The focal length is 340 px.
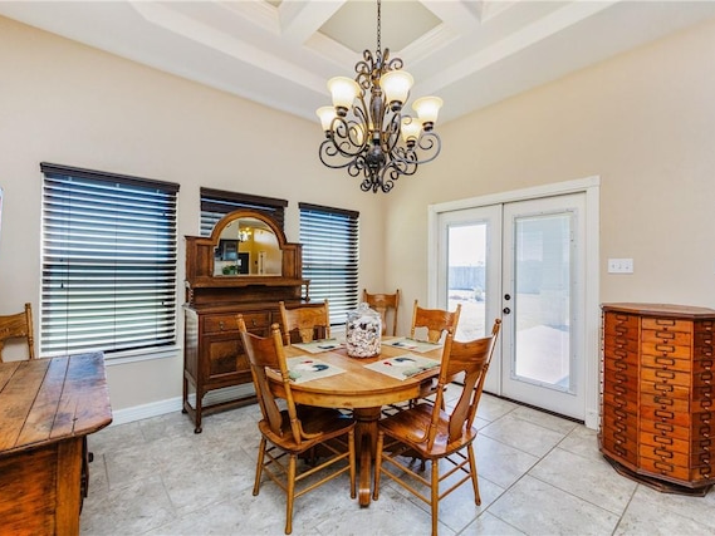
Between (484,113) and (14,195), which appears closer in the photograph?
(14,195)

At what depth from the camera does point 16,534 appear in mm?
1110

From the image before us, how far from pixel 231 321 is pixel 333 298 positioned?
1540 mm

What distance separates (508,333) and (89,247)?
3.83 metres

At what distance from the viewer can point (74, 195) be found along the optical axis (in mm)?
2812

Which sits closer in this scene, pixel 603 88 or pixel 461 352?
pixel 461 352

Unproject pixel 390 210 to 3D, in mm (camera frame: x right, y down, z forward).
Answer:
(461, -798, 4726)

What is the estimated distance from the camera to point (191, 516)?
189 centimetres

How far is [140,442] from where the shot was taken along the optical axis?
8.80 ft

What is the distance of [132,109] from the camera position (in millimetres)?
3025

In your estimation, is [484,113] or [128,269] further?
[484,113]

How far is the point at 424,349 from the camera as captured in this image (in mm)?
2452

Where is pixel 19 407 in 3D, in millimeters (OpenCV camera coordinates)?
(-1264, 523, 1345)

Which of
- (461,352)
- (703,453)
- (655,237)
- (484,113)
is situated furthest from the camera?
(484,113)

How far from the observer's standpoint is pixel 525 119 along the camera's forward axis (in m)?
3.28

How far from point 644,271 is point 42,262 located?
181 inches

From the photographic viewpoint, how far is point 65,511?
1163 millimetres

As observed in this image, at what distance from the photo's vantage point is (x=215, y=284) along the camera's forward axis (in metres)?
3.12

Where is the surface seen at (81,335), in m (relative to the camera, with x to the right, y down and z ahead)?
(-2.20, 0.54, 2.84)

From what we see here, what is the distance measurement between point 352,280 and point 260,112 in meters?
2.20

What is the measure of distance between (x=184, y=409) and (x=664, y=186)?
4.38 metres

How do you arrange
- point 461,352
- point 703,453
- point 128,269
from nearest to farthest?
point 461,352 < point 703,453 < point 128,269

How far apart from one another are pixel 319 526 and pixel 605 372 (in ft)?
7.01
